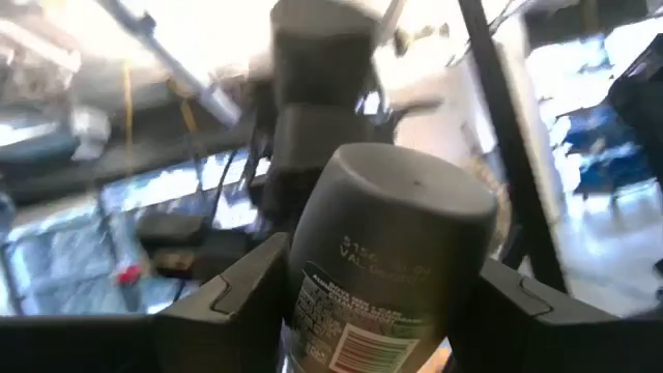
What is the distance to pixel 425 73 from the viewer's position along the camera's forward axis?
3.983 meters

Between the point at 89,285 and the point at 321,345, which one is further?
the point at 89,285

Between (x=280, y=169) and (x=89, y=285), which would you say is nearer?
(x=280, y=169)

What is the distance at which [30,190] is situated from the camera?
13.607ft

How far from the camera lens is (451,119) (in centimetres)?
401.1

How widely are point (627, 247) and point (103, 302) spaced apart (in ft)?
18.471

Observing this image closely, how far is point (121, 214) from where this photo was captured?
405.1 centimetres

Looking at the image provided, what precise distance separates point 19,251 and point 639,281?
20.854 ft

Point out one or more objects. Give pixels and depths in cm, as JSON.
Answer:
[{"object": "dark cylindrical container", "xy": [394, 249], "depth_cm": 6.6}]

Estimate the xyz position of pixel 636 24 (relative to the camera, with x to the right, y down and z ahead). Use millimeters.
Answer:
(3414, -1863, 3750)

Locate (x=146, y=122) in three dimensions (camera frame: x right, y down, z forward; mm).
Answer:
(-2212, -790, 3939)

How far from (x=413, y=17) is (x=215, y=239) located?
4344 millimetres

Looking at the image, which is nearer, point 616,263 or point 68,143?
point 616,263

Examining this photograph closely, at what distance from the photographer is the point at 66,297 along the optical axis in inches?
165.49

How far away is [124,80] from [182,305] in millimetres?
4323

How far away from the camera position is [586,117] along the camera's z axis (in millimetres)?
3859

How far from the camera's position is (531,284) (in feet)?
0.231

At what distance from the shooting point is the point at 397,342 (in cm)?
7.4
